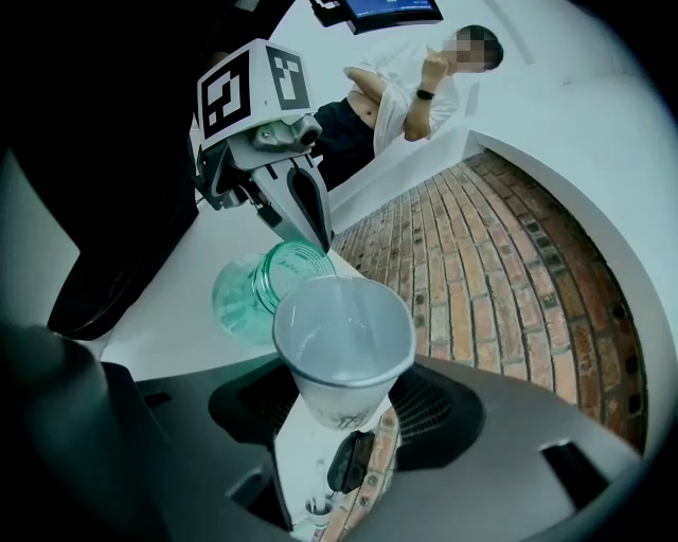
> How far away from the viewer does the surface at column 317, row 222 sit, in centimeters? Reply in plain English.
The camera is separated from the surface at column 317, row 222 by 13.3 centimeters.
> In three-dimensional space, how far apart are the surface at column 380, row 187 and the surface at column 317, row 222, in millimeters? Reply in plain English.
The straight-line distance between the surface at column 380, row 187 and the surface at column 317, row 222 is 1158 millimeters.
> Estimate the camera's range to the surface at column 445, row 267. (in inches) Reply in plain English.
The surface at column 445, row 267 sits 19.1 inches from the camera.
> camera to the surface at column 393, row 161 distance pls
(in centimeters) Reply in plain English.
From the viewpoint of this photo, the surface at column 393, row 161 is 93.2 centimeters away.
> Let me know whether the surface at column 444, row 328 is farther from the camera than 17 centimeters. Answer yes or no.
Yes.
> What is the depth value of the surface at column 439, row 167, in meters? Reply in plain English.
The surface at column 439, row 167 lies at roughly 0.837 meters from the camera.
